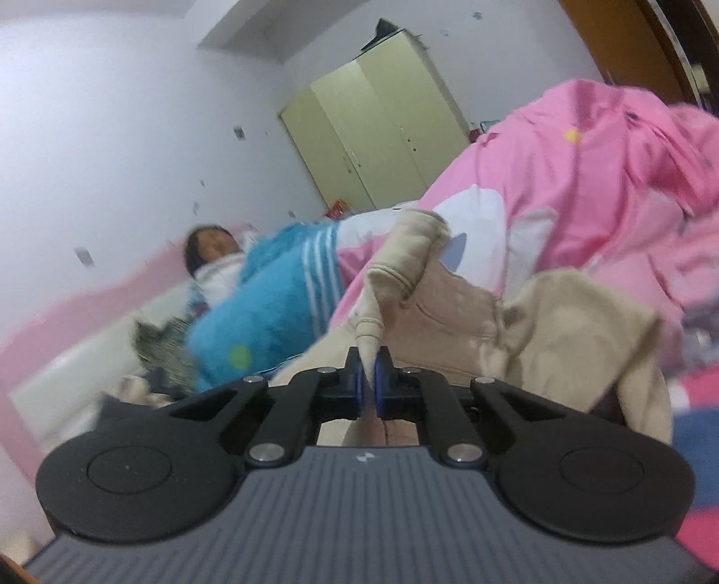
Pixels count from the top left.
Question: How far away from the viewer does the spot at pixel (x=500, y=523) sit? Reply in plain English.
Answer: That's 0.045 m.

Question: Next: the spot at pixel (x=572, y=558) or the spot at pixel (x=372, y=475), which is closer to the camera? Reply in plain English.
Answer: Pretty sure it's the spot at pixel (x=572, y=558).

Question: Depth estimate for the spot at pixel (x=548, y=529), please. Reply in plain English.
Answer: Its depth is about 0.041 m.

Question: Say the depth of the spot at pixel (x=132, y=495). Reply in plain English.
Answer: About 0.043 m.

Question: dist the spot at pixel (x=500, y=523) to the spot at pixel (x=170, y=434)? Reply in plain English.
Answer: Looks like 0.066 m.

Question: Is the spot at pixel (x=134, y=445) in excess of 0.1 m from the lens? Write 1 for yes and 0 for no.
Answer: 0

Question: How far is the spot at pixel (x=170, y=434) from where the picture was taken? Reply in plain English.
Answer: Somewhere near 0.059 m.

